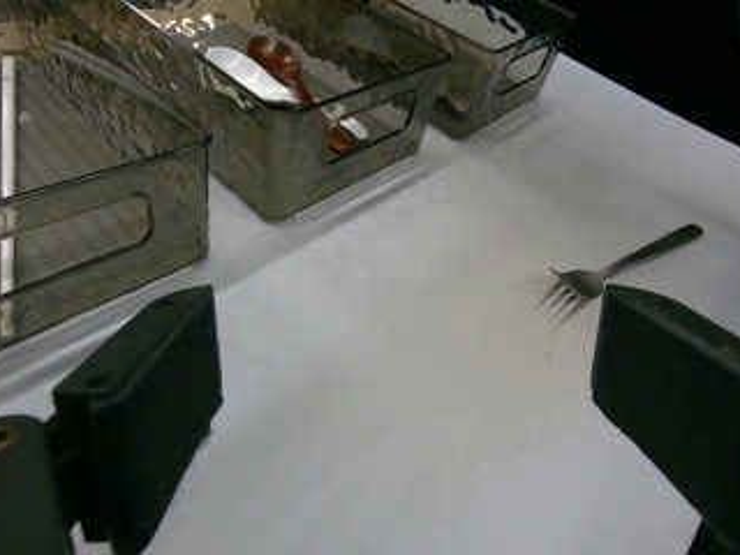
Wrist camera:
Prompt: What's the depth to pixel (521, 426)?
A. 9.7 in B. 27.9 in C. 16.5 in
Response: A.

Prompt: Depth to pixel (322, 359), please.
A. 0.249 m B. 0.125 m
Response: A.

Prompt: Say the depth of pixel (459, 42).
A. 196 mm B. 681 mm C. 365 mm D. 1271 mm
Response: C.

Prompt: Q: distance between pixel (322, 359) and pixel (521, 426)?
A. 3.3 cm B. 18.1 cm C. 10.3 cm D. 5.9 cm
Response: C.

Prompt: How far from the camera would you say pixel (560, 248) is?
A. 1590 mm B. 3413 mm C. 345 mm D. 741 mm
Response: C.

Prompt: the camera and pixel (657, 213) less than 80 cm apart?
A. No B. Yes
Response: B.

